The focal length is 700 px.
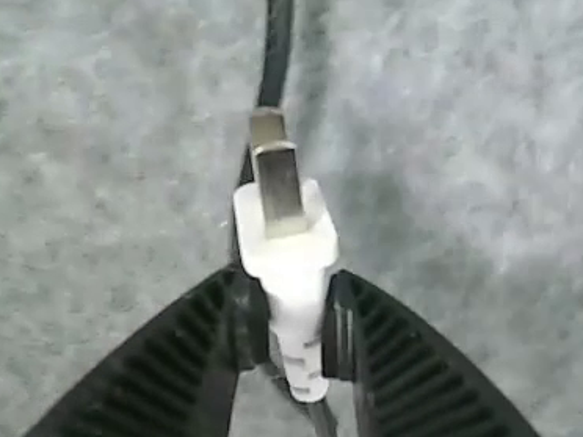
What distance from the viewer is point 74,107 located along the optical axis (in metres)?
0.152

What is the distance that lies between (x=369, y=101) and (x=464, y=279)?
0.160 ft

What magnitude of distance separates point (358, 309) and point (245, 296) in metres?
0.018

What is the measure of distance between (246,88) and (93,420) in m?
0.076

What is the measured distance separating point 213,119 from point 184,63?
0.013 metres

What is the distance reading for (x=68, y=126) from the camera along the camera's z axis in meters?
0.154

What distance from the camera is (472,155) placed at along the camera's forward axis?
146 millimetres

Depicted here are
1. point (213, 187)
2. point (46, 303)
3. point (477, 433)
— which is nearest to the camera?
point (477, 433)

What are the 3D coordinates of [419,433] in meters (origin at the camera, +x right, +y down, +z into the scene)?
(0.016, 0.027, 0.090)

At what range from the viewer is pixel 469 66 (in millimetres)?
137

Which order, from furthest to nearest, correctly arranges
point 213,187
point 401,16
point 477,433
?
point 213,187 → point 401,16 → point 477,433

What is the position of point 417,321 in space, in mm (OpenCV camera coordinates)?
(20, 16, 111)

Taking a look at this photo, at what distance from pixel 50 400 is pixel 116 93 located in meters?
0.091

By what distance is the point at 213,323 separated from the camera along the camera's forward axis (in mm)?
112

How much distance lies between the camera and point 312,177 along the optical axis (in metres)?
0.153

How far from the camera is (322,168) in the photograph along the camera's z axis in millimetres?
152

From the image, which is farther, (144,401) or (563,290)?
(563,290)

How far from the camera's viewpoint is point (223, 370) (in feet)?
0.358

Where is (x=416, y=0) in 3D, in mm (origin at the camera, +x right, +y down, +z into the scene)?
(24, -42, 132)

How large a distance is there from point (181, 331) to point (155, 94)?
6.0 centimetres

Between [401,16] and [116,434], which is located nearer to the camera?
[116,434]

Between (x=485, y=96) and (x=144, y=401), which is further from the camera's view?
(x=485, y=96)

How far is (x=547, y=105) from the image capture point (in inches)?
5.45
